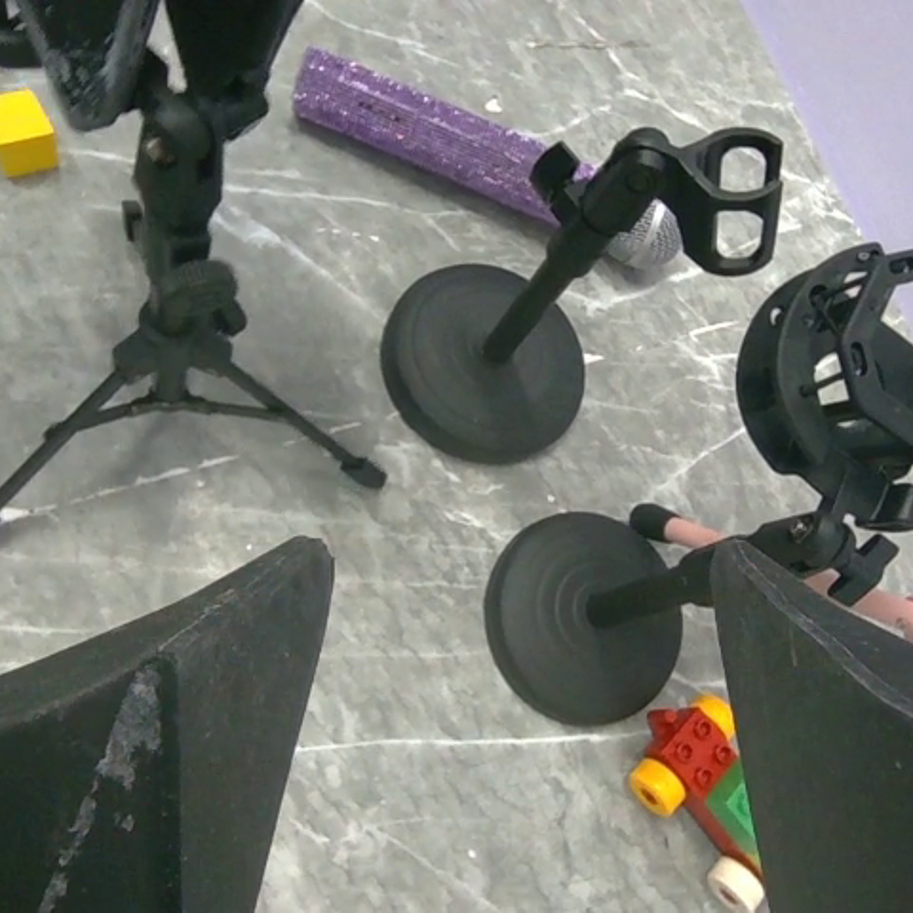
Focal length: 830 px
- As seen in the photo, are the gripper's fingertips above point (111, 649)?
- Yes
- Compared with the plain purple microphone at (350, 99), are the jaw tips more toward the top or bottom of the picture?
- Bottom
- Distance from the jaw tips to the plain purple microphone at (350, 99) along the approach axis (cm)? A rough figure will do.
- 35 centimeters
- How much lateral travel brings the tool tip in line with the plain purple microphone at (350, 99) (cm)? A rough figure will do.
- Left: 10 centimeters
